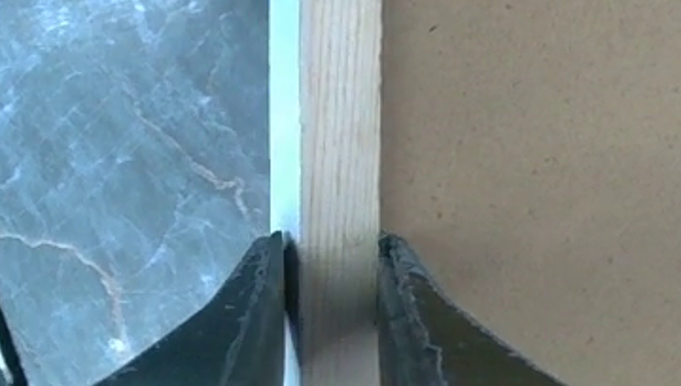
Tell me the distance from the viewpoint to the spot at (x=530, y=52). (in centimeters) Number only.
19.0
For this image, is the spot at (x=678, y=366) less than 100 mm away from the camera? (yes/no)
no
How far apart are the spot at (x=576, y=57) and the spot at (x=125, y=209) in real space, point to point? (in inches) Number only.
7.7
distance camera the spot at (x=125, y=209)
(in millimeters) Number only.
322
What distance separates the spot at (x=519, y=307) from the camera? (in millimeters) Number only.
193
